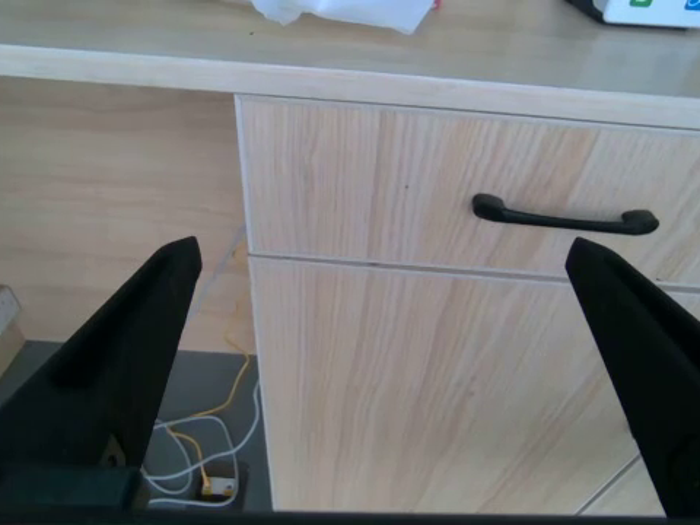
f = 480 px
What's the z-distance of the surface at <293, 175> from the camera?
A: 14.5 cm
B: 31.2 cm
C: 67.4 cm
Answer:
B
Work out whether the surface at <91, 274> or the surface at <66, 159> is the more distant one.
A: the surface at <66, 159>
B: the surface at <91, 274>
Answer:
B
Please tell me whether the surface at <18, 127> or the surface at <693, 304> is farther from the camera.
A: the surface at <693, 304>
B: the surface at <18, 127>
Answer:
B
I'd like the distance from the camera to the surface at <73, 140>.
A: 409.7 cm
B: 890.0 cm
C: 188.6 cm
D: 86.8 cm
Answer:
D
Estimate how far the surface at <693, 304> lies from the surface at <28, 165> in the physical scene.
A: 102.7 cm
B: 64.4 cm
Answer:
A
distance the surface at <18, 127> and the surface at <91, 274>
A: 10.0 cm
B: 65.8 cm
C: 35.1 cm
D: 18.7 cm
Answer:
C
